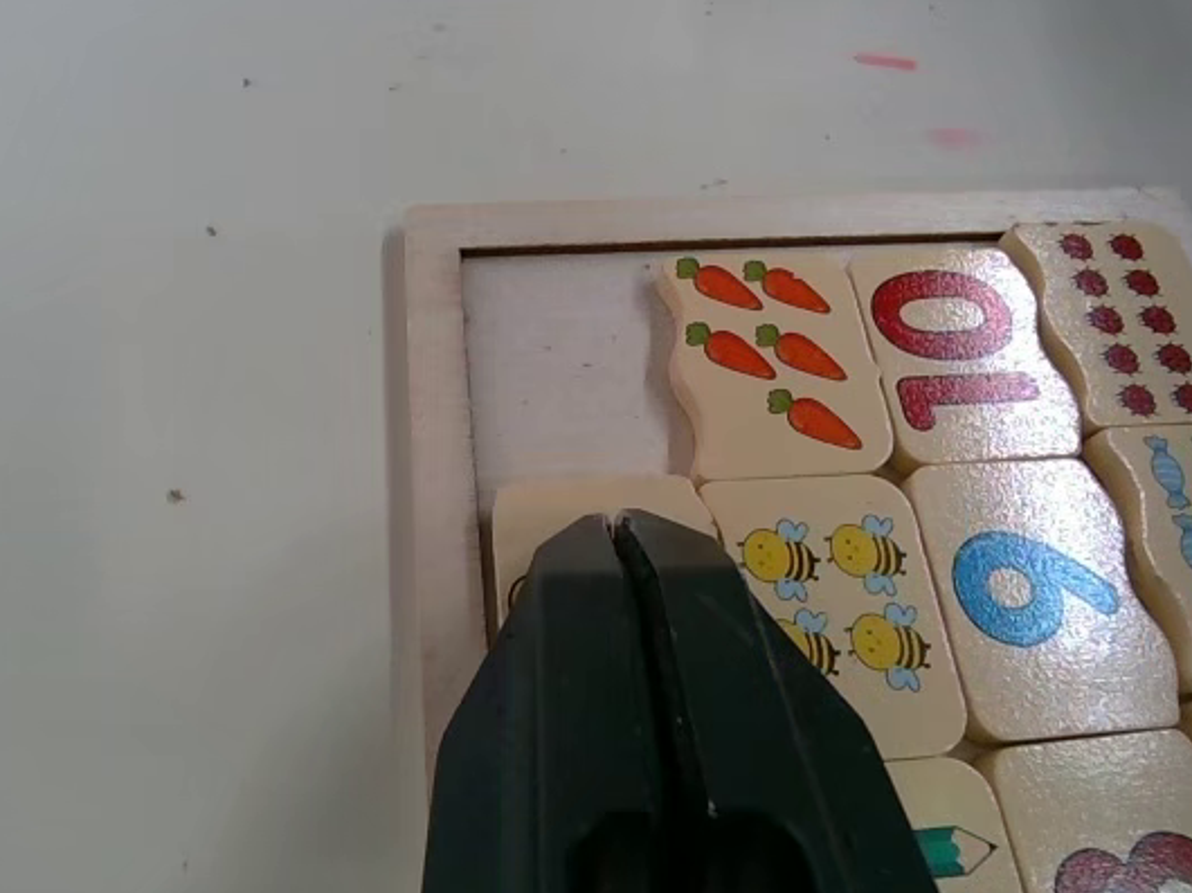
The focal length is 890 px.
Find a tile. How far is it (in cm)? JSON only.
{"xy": [1060, 653], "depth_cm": 10.6}
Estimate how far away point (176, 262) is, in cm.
12.7
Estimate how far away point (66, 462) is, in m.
0.11
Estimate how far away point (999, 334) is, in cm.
12.6
